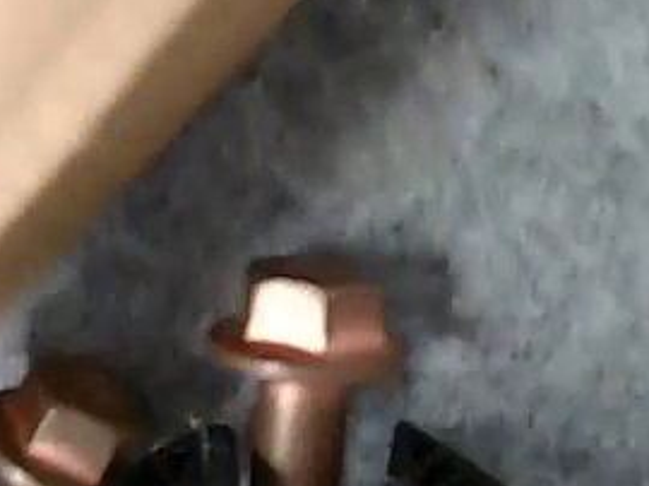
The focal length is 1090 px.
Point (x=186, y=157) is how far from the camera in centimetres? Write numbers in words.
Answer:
Twelve centimetres.
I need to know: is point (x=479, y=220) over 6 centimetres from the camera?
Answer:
Yep.
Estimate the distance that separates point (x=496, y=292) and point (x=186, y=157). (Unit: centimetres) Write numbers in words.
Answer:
Four centimetres.
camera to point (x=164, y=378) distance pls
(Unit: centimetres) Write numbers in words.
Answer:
Twelve centimetres.
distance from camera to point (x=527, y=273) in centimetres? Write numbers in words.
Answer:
Twelve centimetres.
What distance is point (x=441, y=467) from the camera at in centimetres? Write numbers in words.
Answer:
Eleven centimetres.
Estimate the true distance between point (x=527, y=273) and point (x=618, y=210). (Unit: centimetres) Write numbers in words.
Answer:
One centimetre.
